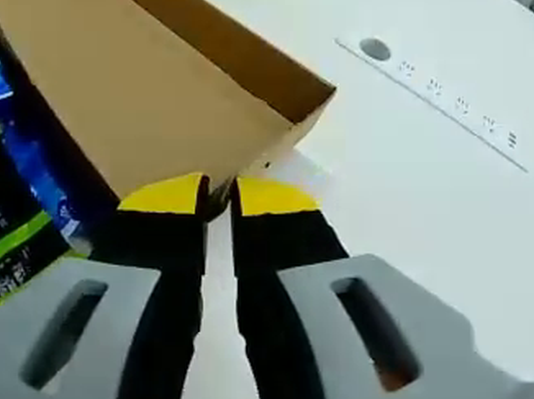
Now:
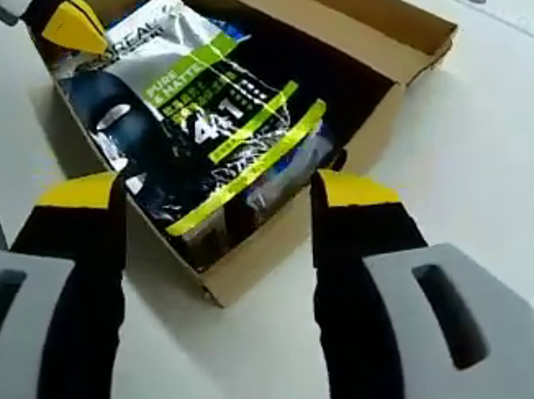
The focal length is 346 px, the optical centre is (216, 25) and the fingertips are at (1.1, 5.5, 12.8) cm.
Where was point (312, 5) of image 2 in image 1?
[157, 29]
